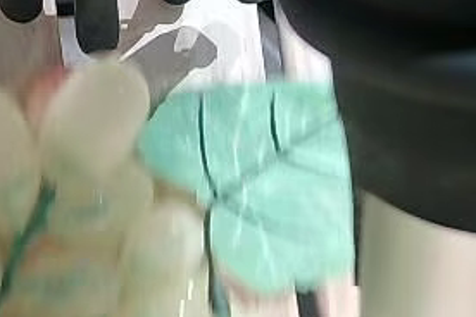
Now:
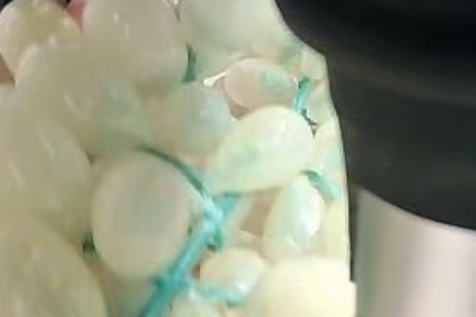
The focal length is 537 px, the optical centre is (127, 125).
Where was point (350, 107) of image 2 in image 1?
on the gripper
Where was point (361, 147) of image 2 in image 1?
on the gripper
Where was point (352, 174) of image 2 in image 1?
on the gripper
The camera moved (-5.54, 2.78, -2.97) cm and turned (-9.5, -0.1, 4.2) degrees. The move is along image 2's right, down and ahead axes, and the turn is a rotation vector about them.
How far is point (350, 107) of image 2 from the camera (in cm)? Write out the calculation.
Same point in image 1: it moves with the camera, so can't triangulate
Depth ≈ 6.3 cm
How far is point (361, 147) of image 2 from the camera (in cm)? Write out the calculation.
Same point in image 1: it moves with the camera, so can't triangulate
Depth ≈ 6.5 cm
